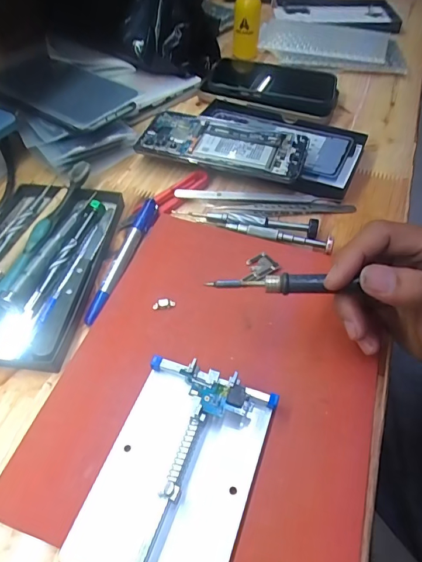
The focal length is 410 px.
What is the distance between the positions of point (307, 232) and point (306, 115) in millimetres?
175

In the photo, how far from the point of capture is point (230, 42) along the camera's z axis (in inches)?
21.93

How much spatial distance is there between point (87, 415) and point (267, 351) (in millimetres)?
124

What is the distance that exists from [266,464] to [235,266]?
0.15m

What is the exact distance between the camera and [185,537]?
8.39 inches

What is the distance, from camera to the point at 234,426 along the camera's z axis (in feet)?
0.79

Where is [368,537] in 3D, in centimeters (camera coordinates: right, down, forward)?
(8.4, 13.7, 22.0)

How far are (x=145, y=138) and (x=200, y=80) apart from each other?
0.13m

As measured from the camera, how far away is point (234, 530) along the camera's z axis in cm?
21.7

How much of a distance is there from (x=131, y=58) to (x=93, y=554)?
47.6 cm

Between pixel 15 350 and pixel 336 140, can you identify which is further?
pixel 336 140

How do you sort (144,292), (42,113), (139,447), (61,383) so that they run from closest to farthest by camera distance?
1. (139,447)
2. (61,383)
3. (144,292)
4. (42,113)

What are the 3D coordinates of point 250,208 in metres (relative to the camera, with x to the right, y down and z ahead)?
(0.035, -0.065, 0.371)

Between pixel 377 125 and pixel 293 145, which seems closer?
pixel 293 145

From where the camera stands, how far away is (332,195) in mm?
380

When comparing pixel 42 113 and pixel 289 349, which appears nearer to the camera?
pixel 289 349

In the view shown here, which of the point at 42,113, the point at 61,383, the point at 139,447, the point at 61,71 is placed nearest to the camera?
the point at 139,447

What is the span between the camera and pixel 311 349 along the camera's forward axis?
28.7 cm

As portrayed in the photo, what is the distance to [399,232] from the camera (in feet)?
0.79

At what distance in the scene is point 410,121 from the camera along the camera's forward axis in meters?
0.47

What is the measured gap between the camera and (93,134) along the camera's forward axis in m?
0.39

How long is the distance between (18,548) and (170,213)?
262mm

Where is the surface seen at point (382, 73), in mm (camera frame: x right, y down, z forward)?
(210, -254, 506)
